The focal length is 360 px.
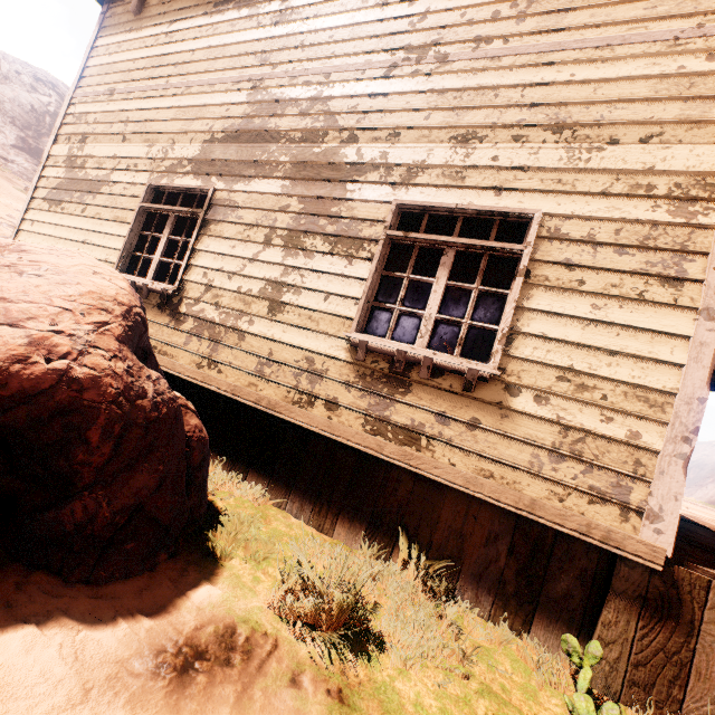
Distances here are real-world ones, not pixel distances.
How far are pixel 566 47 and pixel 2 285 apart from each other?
4835 millimetres

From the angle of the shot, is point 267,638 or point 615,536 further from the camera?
point 615,536

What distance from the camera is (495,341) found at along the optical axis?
3096 millimetres

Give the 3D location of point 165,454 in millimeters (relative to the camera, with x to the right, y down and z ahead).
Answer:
(-1204, 607, 2246)

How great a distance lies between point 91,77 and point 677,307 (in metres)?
9.70

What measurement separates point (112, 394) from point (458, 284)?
281 cm

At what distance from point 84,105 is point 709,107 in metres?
9.06

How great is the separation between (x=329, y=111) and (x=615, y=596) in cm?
535

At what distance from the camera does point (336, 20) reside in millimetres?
4520

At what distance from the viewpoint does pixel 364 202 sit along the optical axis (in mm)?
3848

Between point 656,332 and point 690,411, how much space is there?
1.95ft

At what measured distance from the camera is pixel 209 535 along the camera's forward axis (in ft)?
8.64

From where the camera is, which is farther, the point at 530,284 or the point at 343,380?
the point at 343,380

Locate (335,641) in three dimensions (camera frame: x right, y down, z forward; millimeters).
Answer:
(-116, 1515, 1904)

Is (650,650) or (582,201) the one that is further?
(582,201)

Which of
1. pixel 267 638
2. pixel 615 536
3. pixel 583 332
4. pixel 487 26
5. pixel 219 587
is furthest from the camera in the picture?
pixel 487 26

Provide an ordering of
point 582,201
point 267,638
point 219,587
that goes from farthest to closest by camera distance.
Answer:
point 582,201 > point 219,587 > point 267,638

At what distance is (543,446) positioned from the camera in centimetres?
277

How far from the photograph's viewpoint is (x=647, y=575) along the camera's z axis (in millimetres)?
2396

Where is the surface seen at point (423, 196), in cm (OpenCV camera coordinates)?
(67, -162, 358)

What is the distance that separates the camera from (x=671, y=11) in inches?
119

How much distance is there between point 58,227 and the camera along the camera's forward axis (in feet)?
20.0

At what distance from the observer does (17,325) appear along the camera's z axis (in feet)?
6.07
